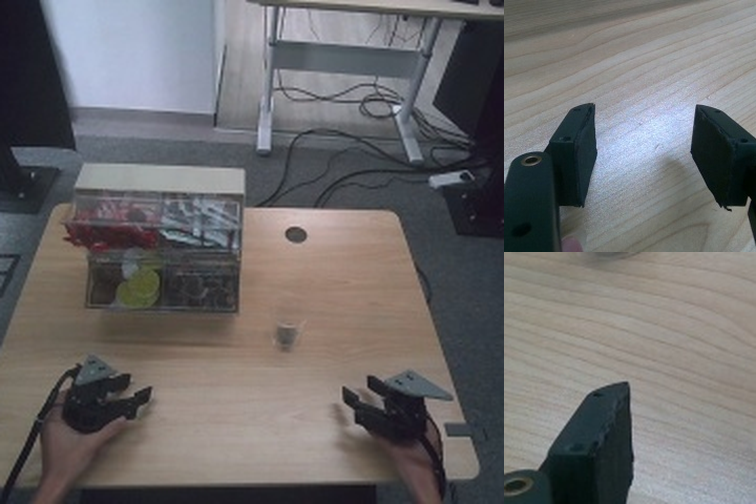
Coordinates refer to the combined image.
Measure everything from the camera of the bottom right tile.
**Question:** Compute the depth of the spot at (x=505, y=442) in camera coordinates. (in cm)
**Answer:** 15 centimetres or so.

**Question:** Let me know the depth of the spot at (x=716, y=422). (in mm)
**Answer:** 135 millimetres.

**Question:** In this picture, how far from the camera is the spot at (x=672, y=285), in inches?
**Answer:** 7 inches or so.

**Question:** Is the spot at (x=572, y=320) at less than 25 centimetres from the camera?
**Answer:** yes

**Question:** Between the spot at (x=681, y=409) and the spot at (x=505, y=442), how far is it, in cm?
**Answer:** Around 7 centimetres, point to point.

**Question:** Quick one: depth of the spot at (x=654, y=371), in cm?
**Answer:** Roughly 16 centimetres.

